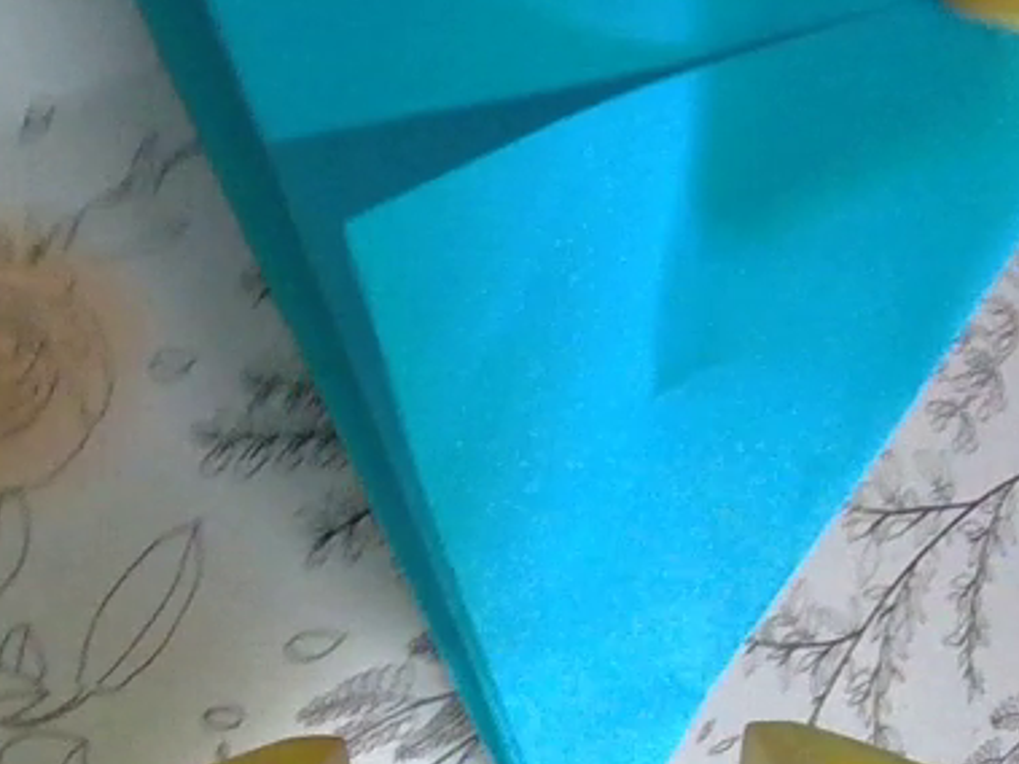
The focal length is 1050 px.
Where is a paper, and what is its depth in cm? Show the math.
Pixel: (568, 60)
Edges: (305, 351), (989, 31)
Size in the image = √((989 − 305)² + (351 − 31)²) = 755 px
True size ≈ 8.1 cm
Depth = focal length × true size ÷ size in the image = 1050 × 8.1 ÷ 755 = 11.3 cm
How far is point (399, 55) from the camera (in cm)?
10.2
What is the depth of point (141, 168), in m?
0.12
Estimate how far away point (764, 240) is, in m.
0.11
